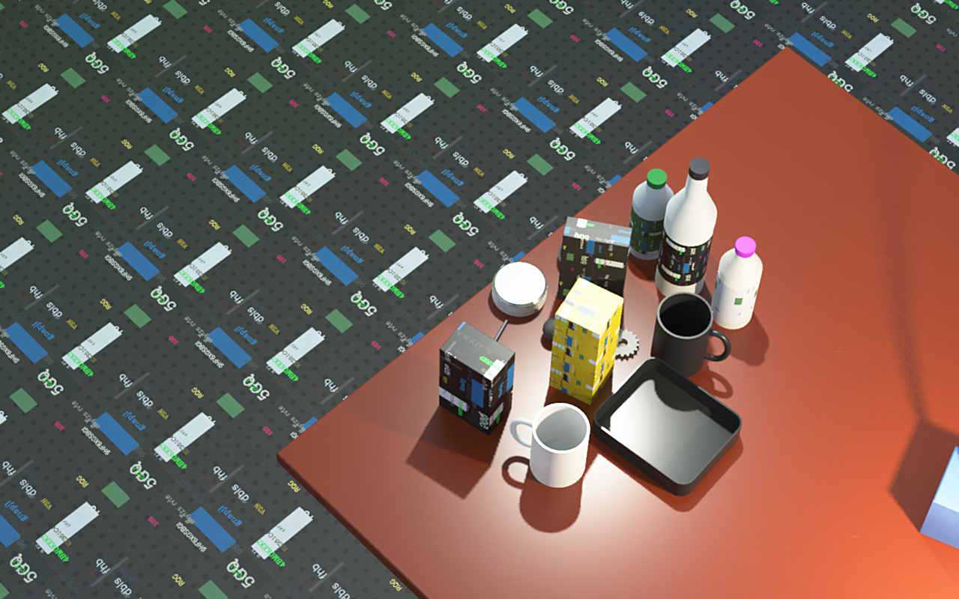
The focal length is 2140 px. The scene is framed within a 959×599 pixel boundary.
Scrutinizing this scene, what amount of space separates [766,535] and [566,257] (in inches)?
20.20

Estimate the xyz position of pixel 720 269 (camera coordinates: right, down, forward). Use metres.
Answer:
(0.363, -0.045, 3.224)

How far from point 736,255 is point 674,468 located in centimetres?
33.0

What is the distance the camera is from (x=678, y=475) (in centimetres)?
316.9

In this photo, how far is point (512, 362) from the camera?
3.108 metres

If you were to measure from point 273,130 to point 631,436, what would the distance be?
1500 millimetres

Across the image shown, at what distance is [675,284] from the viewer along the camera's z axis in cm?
330.7

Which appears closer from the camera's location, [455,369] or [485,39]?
[455,369]

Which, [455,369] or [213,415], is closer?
[455,369]

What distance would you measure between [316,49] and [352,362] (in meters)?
0.785

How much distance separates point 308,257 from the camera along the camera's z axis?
4260 millimetres

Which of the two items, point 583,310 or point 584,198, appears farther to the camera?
point 584,198

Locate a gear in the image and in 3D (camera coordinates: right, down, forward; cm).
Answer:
[630,345], at (23.2, 7.1, 328.5)

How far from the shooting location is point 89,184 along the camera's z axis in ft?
14.263

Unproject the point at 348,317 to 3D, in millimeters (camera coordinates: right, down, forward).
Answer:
(-256, 36, 4185)

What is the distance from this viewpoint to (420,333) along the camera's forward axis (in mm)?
4168

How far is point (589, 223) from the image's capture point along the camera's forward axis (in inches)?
126.23

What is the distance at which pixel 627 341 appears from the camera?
328.9 cm
